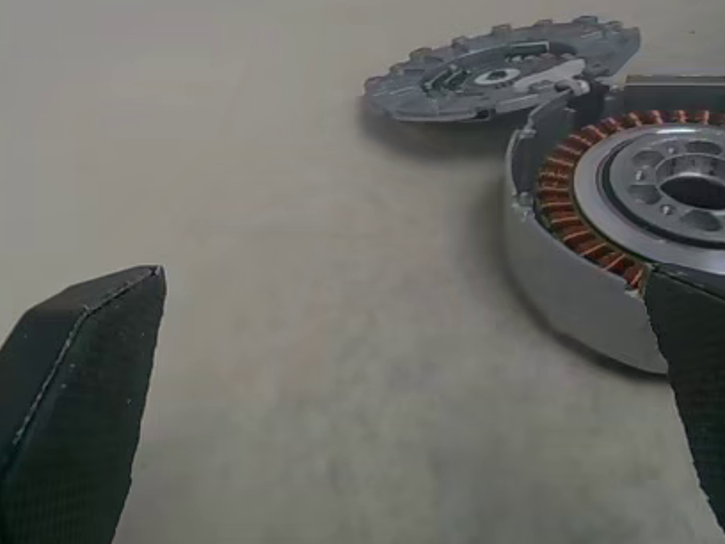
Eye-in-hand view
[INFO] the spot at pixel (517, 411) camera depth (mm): 132
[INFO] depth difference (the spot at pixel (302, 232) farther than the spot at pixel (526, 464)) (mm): 49
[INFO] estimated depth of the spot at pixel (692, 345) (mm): 89
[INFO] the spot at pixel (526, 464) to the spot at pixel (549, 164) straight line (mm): 63
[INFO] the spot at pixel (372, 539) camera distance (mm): 115
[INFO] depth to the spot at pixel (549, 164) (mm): 150
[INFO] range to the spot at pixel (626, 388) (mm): 135
